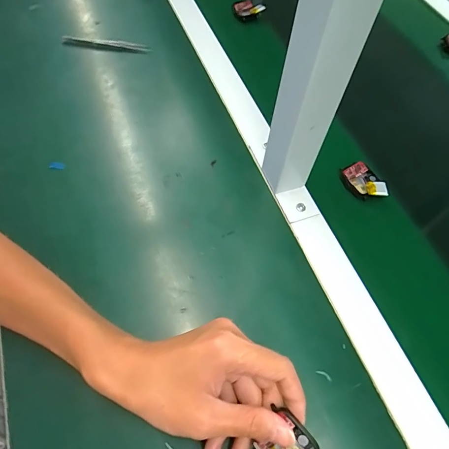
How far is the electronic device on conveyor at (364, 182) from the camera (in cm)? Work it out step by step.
Opposite edges: (350, 164), (386, 197)
True size ≈ 5.7 cm
Size in pixels = √((386 − 350)² + (197 − 164)²) = 49 px
Focal length ≈ 340 px
Depth = focal length × true size / size in pixels = 340 × 5.7 / 49 = 39.6 cm
